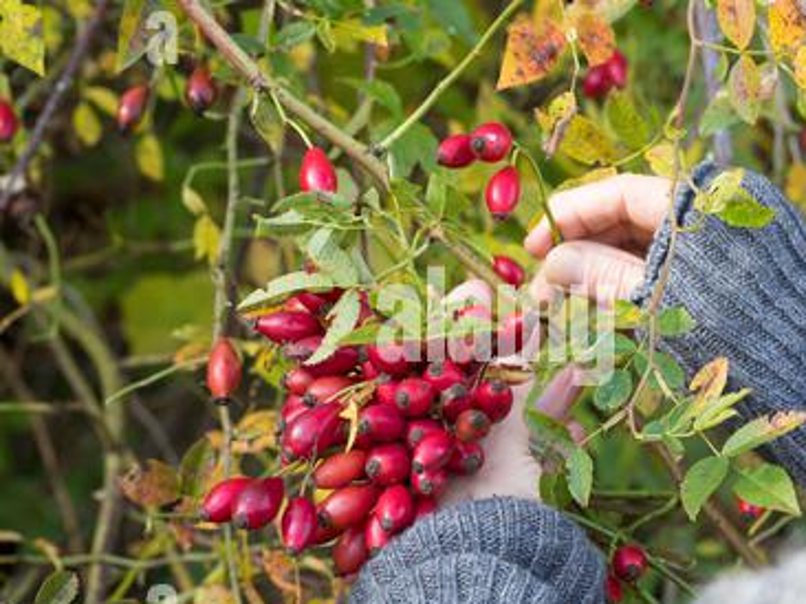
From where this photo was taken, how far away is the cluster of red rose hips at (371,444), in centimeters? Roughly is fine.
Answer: About 96 cm from the camera.
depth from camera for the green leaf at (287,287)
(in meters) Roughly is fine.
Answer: 0.91 m from the camera.
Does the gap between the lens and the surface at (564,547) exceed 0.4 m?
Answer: yes
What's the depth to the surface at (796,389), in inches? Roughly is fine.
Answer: That's 41 in.
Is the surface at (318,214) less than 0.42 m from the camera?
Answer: no
